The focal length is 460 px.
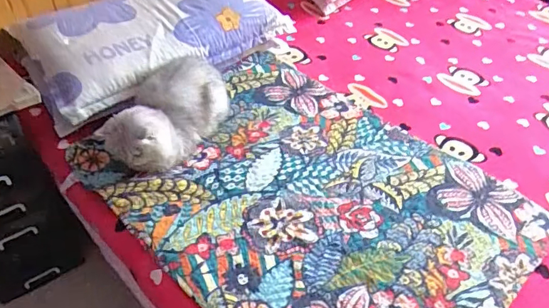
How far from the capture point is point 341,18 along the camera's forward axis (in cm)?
176.5

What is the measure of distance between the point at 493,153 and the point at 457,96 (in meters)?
0.289

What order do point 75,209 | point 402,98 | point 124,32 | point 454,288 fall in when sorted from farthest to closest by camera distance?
point 402,98 > point 124,32 > point 75,209 > point 454,288

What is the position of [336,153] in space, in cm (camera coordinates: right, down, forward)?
(16.0, -0.3, 119.4)

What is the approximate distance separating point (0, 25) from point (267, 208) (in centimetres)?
87.1

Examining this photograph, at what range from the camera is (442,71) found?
1538 mm

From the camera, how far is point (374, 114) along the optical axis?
4.400 feet

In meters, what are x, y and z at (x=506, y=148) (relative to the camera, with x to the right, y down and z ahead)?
(0.621, -0.016, 1.219)

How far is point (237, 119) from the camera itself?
128.3cm

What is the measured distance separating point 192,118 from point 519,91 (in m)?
1.032

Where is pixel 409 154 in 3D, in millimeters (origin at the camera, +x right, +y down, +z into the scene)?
(351, 2, 1192)

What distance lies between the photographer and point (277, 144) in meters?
1.216

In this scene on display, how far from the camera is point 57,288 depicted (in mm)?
1423

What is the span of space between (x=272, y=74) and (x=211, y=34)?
0.730ft

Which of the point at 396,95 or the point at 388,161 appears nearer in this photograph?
the point at 388,161

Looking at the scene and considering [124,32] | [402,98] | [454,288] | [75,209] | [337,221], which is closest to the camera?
[454,288]

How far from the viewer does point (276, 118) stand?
4.249 ft

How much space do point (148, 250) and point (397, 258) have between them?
1.688 ft

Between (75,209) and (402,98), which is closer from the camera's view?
(75,209)

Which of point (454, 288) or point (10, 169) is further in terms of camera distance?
point (10, 169)

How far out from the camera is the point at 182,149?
1154 millimetres

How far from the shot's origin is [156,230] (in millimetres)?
1000

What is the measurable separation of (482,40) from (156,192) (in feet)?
4.396
